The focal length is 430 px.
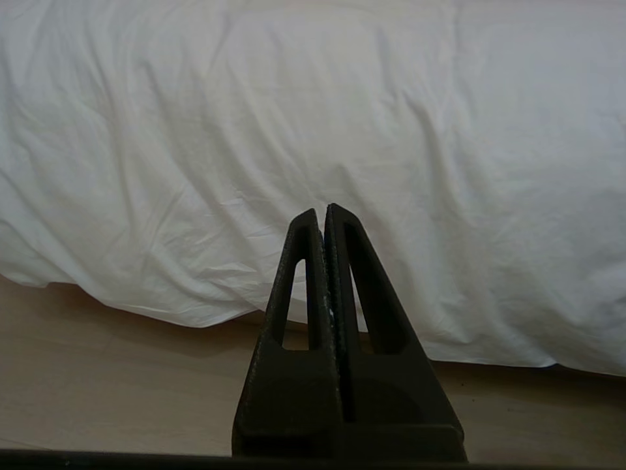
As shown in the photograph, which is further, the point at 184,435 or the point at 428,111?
the point at 184,435

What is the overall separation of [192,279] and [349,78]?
0.34 m

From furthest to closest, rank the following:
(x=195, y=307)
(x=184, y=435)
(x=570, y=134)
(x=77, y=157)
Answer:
1. (x=184, y=435)
2. (x=195, y=307)
3. (x=77, y=157)
4. (x=570, y=134)

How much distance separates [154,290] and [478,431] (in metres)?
0.61

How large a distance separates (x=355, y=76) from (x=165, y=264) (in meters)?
0.35

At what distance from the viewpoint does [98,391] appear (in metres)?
0.77

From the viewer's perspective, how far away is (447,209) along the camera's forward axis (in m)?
0.50

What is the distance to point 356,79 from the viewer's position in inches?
19.82

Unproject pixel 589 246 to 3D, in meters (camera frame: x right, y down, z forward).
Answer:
(0.303, 0.013, 0.485)

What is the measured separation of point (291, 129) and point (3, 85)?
405mm

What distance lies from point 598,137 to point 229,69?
421 millimetres

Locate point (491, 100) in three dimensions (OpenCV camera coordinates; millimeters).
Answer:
(199, -150, 488)

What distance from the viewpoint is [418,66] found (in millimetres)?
504

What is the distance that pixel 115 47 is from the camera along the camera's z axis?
1.771 ft

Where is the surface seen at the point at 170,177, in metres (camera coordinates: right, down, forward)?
(-0.188, -0.075, 0.550)

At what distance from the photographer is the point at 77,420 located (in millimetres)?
729

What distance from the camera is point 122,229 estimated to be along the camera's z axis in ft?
1.85

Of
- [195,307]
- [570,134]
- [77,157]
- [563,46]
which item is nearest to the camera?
[570,134]

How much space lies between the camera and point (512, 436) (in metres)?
0.76

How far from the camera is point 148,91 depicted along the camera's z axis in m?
0.53

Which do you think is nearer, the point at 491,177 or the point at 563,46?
the point at 491,177

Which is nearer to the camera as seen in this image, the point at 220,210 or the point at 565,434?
the point at 220,210

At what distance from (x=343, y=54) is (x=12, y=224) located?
20.57 inches
